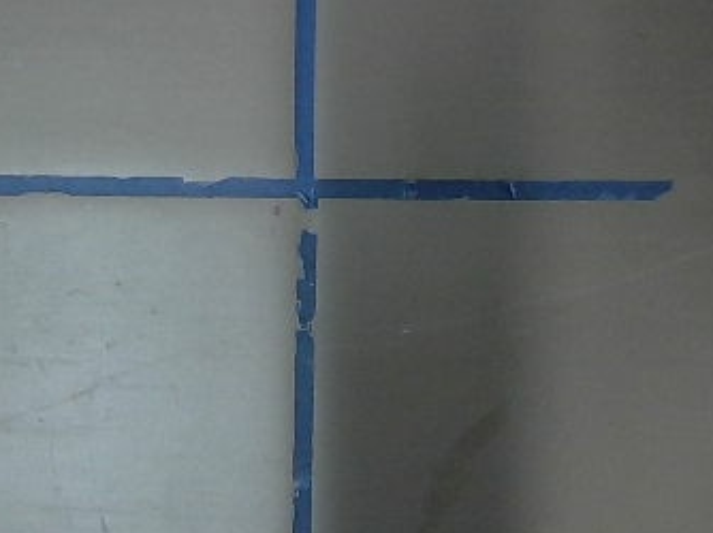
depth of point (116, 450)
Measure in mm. 520
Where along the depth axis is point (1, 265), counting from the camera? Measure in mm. 500
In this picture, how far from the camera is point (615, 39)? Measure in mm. 508
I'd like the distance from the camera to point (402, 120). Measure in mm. 506
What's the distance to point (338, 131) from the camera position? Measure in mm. 504
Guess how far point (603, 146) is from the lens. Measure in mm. 516
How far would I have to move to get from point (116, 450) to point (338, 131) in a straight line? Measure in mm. 206
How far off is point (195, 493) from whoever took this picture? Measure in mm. 527
